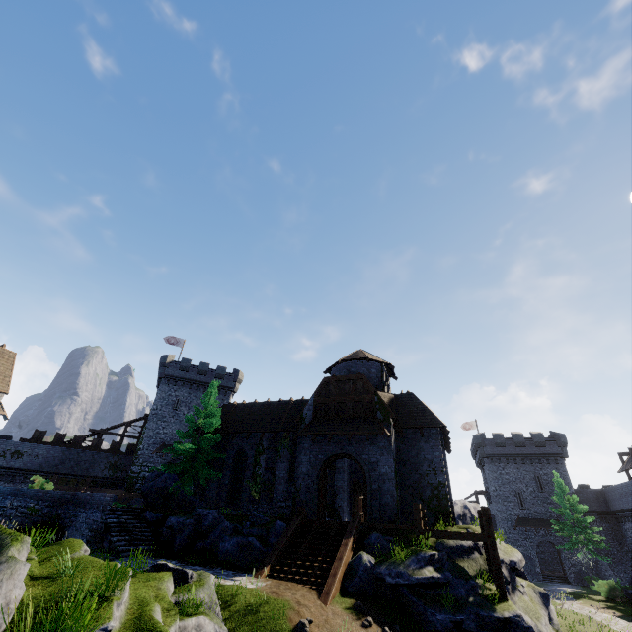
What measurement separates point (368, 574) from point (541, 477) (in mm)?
44229

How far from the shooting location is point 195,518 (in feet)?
56.3

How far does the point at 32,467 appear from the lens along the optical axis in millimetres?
34906

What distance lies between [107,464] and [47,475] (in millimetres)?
5528

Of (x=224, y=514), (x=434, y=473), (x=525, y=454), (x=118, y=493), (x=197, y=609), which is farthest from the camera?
(x=525, y=454)

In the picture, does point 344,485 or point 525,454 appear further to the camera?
point 525,454

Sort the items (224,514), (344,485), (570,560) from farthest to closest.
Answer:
(570,560) → (344,485) → (224,514)

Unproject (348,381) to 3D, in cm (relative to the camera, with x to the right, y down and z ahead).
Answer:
(232, 475, 2284)

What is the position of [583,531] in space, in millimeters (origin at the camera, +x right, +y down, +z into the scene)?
(27605, 22298, 32656)

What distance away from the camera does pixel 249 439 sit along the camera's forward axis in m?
26.3

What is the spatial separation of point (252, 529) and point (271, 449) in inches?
378

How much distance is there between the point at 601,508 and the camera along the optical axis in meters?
41.7

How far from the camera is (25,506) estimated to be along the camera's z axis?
696 inches

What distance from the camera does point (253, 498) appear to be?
23.5 m

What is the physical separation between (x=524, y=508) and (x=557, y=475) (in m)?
8.90

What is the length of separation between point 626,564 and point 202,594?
55413 mm

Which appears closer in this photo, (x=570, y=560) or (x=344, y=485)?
(x=344, y=485)

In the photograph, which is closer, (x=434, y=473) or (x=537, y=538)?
(x=434, y=473)

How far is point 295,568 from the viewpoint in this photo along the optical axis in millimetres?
13344

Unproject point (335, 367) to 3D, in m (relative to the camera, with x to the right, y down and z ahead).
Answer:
(1.72, 4.63, 28.23)

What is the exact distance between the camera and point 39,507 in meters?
17.8

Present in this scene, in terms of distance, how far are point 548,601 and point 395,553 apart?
1055 centimetres

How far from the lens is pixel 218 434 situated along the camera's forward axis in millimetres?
24875
